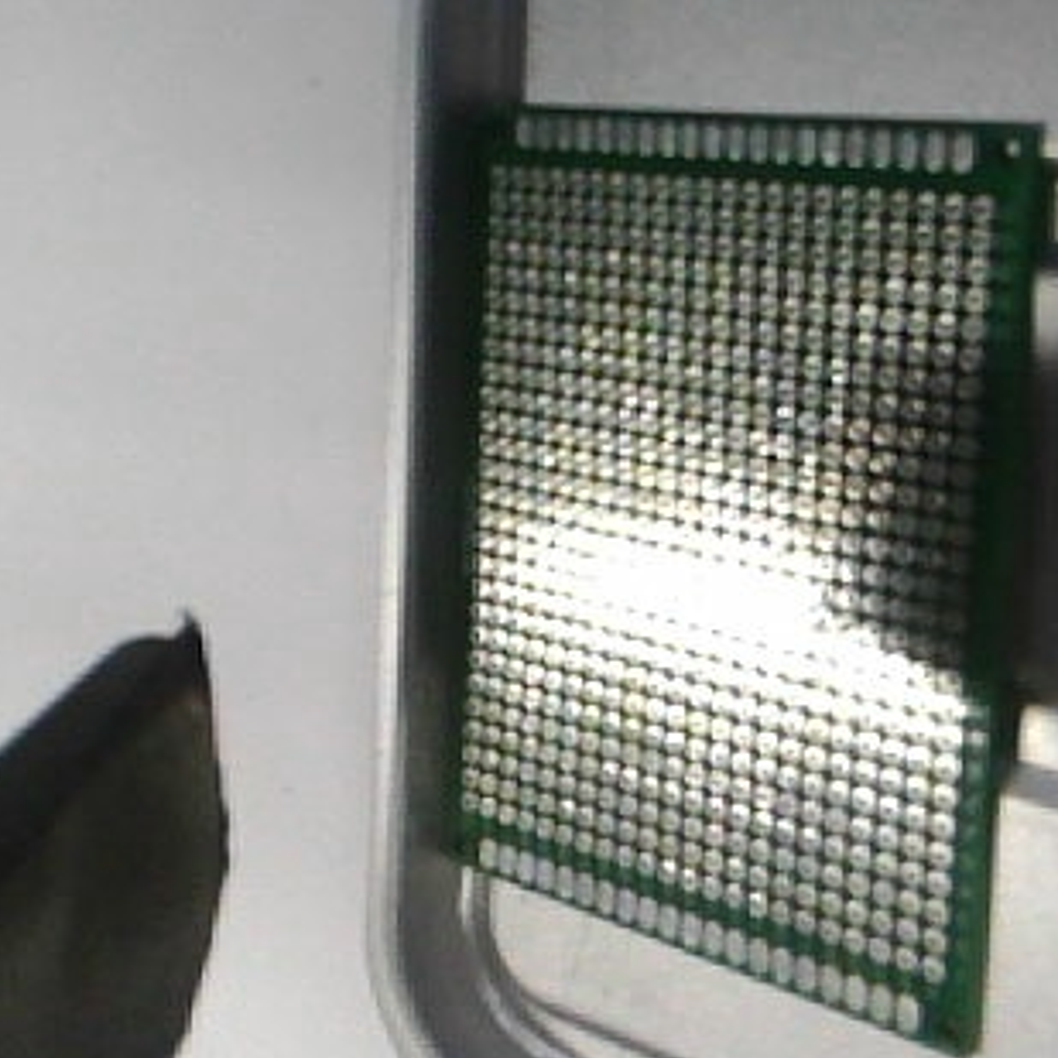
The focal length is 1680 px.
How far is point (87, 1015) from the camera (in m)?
0.09
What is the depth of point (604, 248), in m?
0.17
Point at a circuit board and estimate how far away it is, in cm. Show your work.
Pixel: (754, 330)
Edges: (728, 964), (766, 119)
Span in pixels = √((766 − 728)² + (964 − 119)²) = 846 px
Physical span ≈ 7.9 cm
Distance from the camera = focal length × physical span ÷ span in pixels = 1680 × 7.9 ÷ 846 = 15.7 cm
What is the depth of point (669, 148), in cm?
16.1
